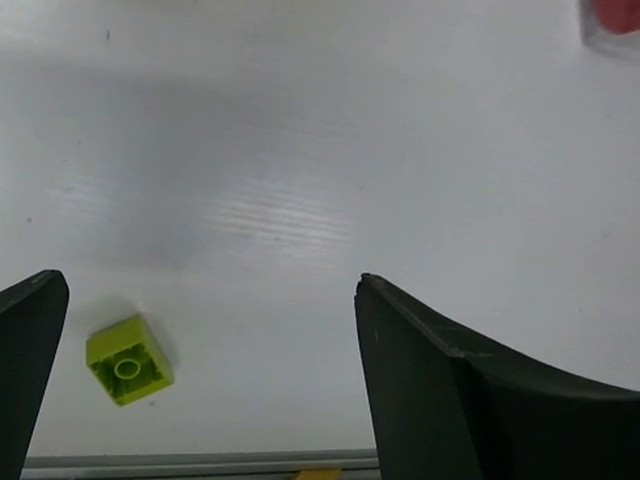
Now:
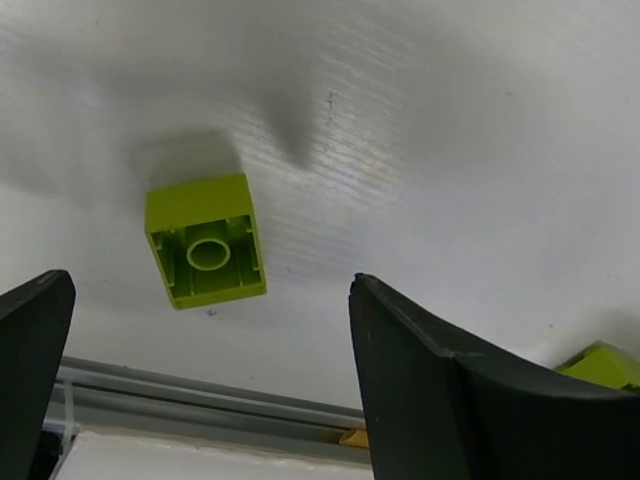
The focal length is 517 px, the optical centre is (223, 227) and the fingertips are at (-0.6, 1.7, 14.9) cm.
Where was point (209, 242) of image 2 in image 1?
[126, 362]
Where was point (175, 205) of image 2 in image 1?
[103, 343]
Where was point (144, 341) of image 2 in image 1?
[112, 434]
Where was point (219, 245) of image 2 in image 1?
[132, 362]
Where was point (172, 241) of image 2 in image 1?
[107, 365]
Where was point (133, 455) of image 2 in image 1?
out of view
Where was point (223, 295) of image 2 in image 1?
[145, 391]
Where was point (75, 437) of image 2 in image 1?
out of view
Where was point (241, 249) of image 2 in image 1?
[148, 360]
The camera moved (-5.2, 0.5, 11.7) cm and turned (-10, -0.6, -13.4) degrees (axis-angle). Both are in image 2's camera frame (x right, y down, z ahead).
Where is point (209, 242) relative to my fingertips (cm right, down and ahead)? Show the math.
Match in image 1: (126, 362)
Lens distortion: small
Without the rotation = (126, 362) rotated by (10, 0.6, 13.4) degrees = (116, 245)
Shift in x = 116 − 209 = -93 px
Pixels from centre = 116 − 223 = -107 px
Depth = (focal length × move right − pixels from centre × move ahead) ÷ shift = (517 × (-5.2) − (-107) × 11.7) ÷ (-93) = (-2688.4 − (-1251.9)) ÷ (-93) = -1436.5 ÷ (-93) = 15.4 cm
Right of the camera = (x − centre x) × depth ÷ focal length = (209 − 223) × 15.4 ÷ 517 = -0.4 cm
Down from the camera = (y − centre y) × depth ÷ focal length = (242 − 227) × 15.4 ÷ 517 = 0.4 cm
Offset = (right, down, depth) − fingertips = (-0.4, 0.4, 15.4) − (-0.6, 1.7, 14.9) = (0.2, -1.3, 0.5) cm
Between the fingers? maybe
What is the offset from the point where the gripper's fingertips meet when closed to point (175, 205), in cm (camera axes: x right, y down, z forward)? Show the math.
Match in image 1: (103, 343)
Lens distortion: small
Without the rotation = (103, 343) rotated by (10, 0.6, 13.4) degrees = (98, 222)
Shift in x = 98 − 175 = -77 px
Pixels from centre = 98 − 223 = -125 px
Depth = (focal length × move right − pixels from centre × move ahead) ÷ shift = (517 × (-5.2) − (-125) × 11.7) ÷ (-77) = (-2688.4 − (-1462.5)) ÷ (-77) = -1225.9 ÷ (-77) = 15.9 cm
Right of the camera = (x − centre x) × depth ÷ focal length = (175 − 223) × 15.9 ÷ 517 = -1.5 cm
Down from the camera = (y − centre y) × depth ÷ focal length = (205 − 227) × 15.9 ÷ 517 = -0.7 cm
Offset = (right, down, depth) − fingertips = (-1.5, -0.7, 15.9) − (-0.6, 1.7, 14.9) = (-0.9, -2.4, 1.0) cm
Between the fingers? no
